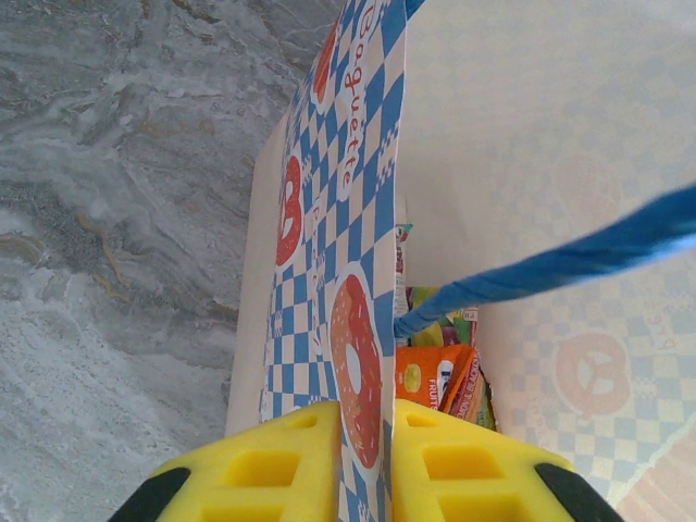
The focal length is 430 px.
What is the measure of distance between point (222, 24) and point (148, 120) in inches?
4.84

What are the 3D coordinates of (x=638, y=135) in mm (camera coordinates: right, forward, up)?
(159, 235, 70)

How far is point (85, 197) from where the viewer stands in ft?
0.997

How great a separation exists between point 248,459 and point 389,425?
0.024 metres

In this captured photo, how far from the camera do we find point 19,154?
292mm

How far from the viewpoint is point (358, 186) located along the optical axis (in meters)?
0.101

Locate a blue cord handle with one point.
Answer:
(545, 272)

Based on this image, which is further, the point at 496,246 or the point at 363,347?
the point at 496,246

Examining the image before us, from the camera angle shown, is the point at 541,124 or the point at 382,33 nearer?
the point at 382,33

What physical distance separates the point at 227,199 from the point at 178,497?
31.6 cm

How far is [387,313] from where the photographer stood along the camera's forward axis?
0.264ft

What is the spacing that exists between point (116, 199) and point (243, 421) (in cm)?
18.6

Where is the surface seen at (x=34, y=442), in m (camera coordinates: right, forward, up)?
(-0.197, 0.260, -0.111)

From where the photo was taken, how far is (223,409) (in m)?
0.313

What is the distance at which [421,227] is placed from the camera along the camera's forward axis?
1.346 feet

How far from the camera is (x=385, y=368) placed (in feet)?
0.259

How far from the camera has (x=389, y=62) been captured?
0.303 ft

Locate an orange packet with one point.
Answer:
(429,374)

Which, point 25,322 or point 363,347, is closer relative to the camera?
point 363,347
